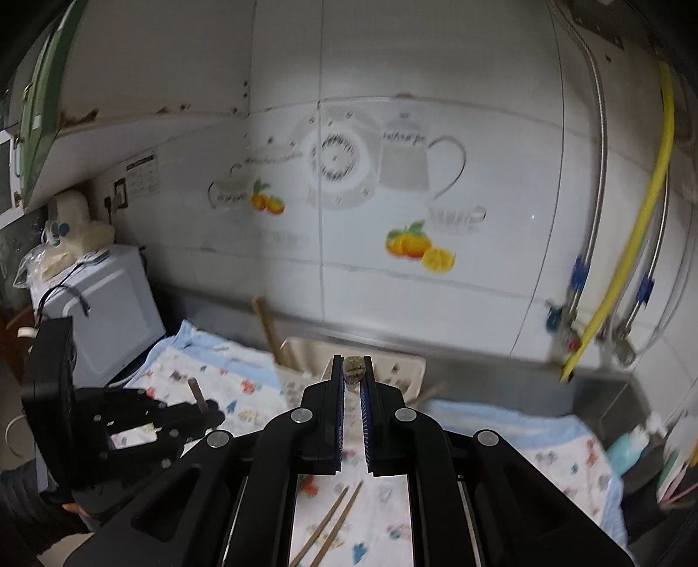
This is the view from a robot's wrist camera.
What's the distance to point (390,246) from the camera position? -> 372mm
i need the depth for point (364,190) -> 346mm
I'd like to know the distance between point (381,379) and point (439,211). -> 246mm
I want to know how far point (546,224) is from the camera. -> 277mm
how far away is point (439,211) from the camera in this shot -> 326mm
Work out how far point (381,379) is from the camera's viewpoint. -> 373mm
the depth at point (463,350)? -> 408mm
